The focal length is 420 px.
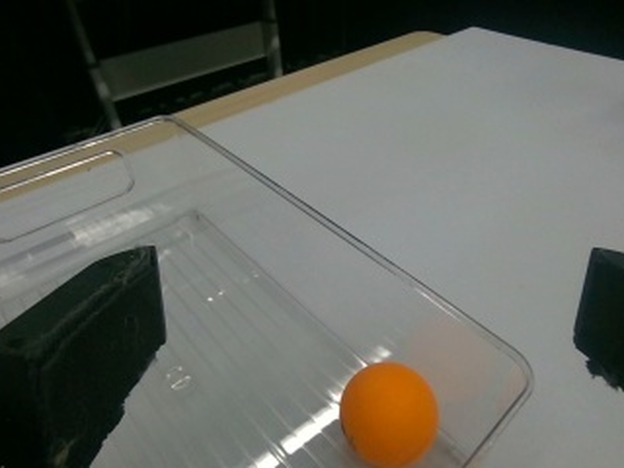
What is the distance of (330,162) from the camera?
0.385 metres

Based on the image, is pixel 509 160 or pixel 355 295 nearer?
pixel 355 295

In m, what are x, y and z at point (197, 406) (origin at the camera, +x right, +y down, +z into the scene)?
(-0.056, 0.085, 0.210)

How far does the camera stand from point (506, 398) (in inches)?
5.72

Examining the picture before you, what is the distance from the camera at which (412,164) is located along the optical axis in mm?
373

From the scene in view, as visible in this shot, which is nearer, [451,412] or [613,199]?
[451,412]

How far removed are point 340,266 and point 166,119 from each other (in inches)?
6.36

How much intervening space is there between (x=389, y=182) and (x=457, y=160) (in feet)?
0.238

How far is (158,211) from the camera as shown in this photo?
33.0 cm

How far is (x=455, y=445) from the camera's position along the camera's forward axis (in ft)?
0.612

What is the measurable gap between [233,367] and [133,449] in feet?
0.187

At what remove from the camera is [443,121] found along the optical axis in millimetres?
434

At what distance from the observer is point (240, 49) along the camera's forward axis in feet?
6.529

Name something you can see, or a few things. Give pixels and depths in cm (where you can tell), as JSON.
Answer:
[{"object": "white bench", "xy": [523, 147], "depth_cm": 38.5}, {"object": "orange ball", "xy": [389, 414], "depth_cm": 16.3}, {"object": "clear tray", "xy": [240, 199]}]

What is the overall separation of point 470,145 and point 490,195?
0.085m

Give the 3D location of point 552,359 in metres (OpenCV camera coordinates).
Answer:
(0.127, 0.066, 0.216)

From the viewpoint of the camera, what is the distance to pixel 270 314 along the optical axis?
0.822 feet

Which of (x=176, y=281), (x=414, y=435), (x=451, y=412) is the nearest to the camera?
(x=414, y=435)
